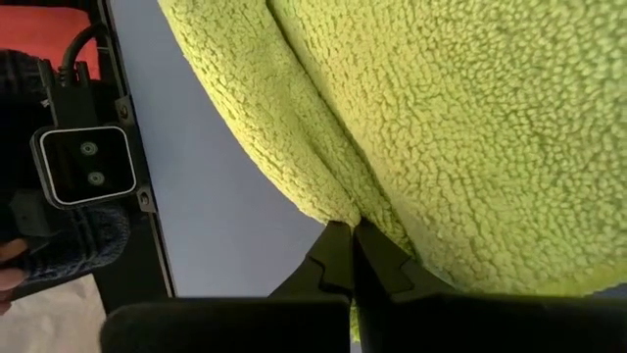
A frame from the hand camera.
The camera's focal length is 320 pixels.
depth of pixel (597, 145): 80 mm
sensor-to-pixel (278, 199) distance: 143 mm
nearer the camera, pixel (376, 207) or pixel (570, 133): Pixel (570, 133)
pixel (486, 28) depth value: 86 mm
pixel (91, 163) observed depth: 194 mm
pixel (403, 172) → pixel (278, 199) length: 63 mm
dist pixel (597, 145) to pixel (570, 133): 6 mm
